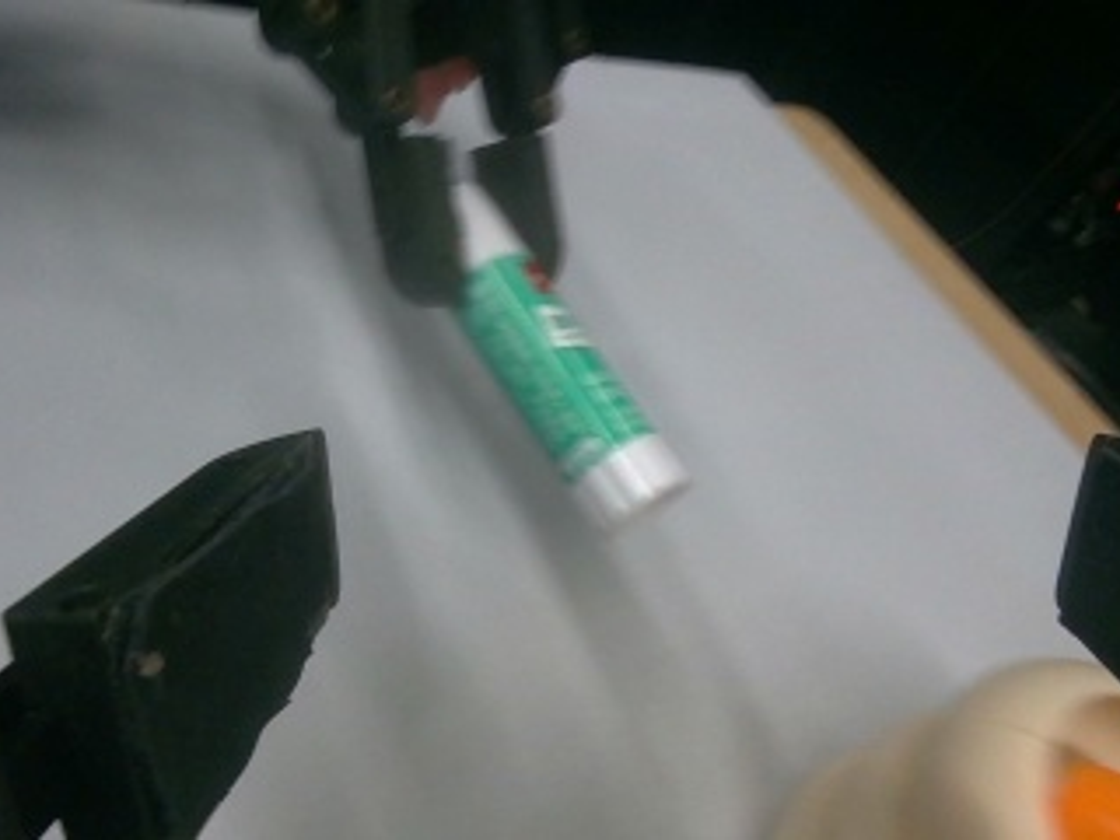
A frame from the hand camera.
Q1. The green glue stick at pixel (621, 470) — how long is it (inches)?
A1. 3.1

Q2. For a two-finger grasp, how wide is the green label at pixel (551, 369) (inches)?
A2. 0.9

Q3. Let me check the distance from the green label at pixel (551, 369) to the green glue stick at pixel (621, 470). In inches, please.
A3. 1.1

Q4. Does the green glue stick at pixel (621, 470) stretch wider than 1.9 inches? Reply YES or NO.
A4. NO

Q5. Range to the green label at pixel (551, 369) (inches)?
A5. 6.9

